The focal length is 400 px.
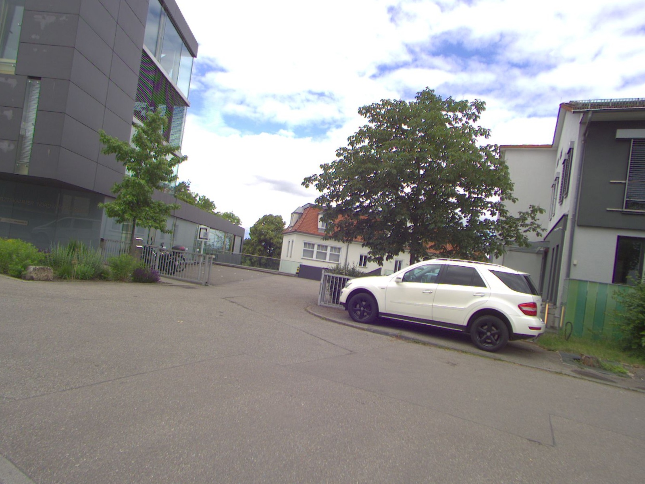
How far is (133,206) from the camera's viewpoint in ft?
41.5

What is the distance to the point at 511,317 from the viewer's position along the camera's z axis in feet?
26.8

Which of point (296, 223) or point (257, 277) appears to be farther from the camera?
point (296, 223)

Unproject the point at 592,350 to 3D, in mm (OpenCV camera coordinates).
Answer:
(6586, 2554, 9830)

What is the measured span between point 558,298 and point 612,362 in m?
6.22

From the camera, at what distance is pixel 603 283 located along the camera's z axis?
466 inches

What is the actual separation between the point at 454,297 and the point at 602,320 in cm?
619

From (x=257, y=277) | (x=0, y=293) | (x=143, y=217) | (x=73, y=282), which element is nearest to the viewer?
(x=0, y=293)

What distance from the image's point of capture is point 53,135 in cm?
1303

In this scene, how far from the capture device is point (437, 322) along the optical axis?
28.9 ft

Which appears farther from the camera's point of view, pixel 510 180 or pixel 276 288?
pixel 276 288

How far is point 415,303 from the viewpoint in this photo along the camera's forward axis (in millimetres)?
9115

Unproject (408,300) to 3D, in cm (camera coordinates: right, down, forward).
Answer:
(199, 131, 924)

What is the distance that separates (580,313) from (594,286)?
0.85 meters

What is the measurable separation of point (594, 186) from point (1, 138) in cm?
2053

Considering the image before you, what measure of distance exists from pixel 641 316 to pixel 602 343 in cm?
177

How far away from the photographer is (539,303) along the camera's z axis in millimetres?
8240

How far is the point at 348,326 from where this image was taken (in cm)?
920

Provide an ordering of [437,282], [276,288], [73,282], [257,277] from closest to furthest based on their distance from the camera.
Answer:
[437,282]
[73,282]
[276,288]
[257,277]

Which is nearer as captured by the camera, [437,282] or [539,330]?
[539,330]

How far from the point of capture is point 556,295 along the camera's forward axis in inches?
580

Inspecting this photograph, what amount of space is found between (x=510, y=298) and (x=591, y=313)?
5505 mm

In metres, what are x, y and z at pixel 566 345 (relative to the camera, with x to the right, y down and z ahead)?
(6.20, 2.52, 10.20)
